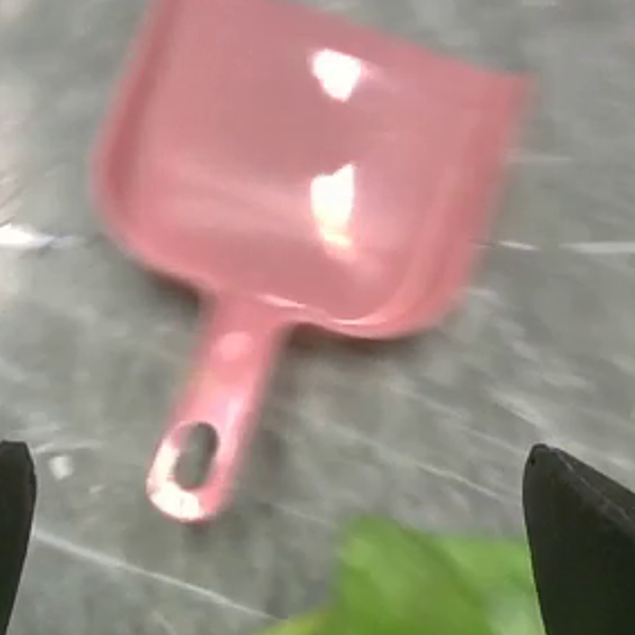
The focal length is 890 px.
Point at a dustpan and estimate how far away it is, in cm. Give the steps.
Position in the image: (300, 163)
Opposite edges: (99, 208), (425, 326)
Size in the image = √((425 − 99)² + (326 − 208)²) = 347 px
Actual size ≈ 12.7 cm
Depth = focal length × actual size / size in the image = 890 × 12.7 / 347 = 32.6 cm
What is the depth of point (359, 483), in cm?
33.8
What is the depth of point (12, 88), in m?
0.336
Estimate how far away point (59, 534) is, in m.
0.326
